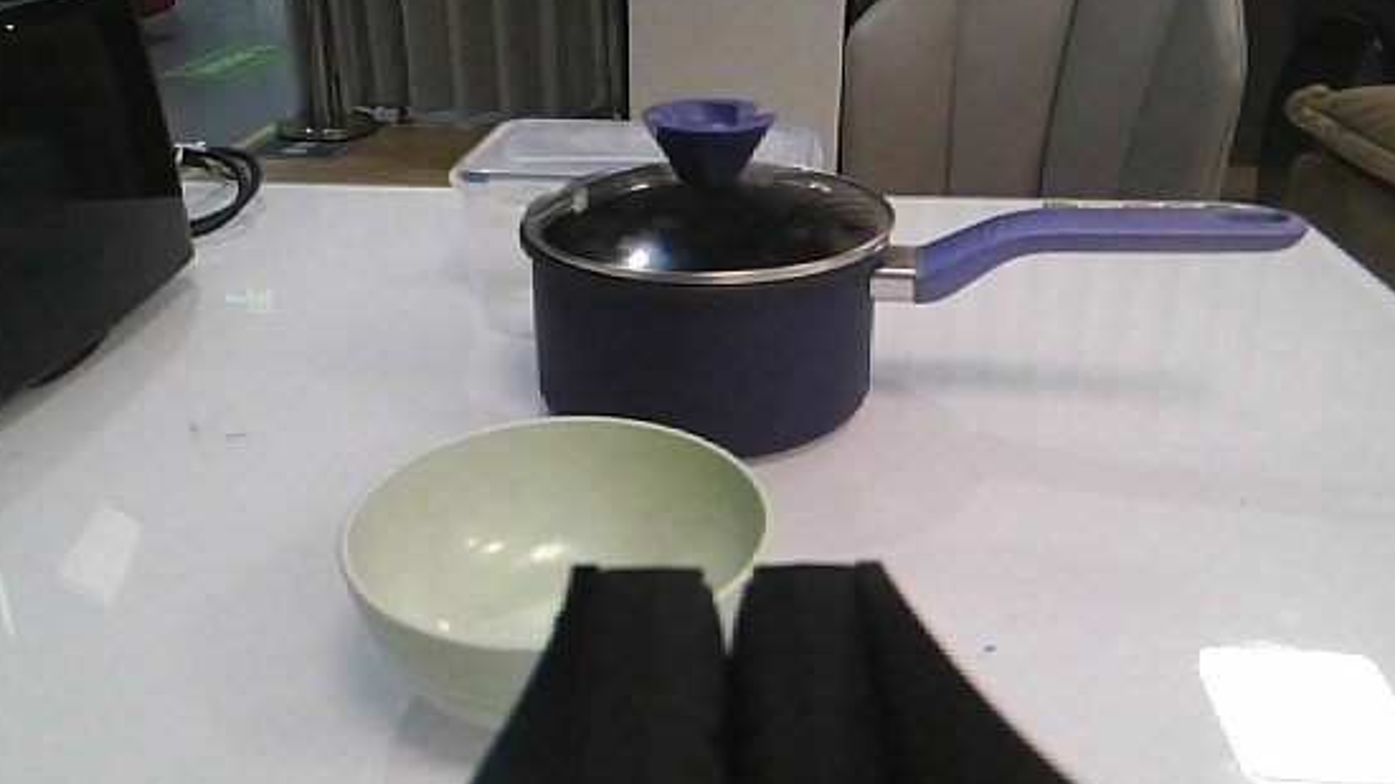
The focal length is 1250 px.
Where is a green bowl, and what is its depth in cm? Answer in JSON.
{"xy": [549, 554], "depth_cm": 46.6}
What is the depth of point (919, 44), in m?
1.605
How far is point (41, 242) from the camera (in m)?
0.597
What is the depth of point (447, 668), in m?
0.353
